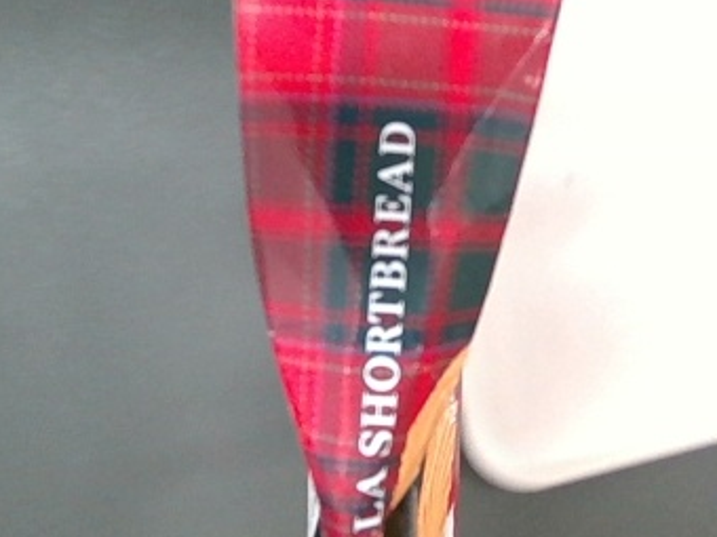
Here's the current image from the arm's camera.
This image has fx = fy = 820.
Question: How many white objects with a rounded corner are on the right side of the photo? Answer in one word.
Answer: One

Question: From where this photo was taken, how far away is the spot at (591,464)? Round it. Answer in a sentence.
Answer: It's about 39 cm away.

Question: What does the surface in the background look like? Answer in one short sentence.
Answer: It is a plain, dark grey surface.

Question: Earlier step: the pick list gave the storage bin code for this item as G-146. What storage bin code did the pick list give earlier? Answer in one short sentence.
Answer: The storage bin code was G-146.

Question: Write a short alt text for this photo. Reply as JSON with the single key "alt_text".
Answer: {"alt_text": "A red tartan package with white lettering, next to a white object with a rounded corner on a dark grey surface"}

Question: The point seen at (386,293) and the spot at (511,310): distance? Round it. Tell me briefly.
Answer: Roughly 27 cm.

